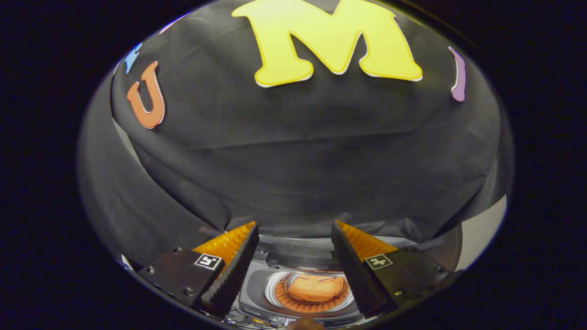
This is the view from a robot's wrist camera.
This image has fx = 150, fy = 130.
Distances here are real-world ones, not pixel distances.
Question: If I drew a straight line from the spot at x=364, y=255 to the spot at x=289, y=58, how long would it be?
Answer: 347 millimeters

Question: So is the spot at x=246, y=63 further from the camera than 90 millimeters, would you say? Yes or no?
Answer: yes

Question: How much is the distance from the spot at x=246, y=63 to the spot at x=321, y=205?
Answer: 596 millimeters

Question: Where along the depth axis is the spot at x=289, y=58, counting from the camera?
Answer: 211 millimeters

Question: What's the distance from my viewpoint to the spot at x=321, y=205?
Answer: 577 millimeters

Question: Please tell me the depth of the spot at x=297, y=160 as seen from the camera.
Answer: 429 millimeters

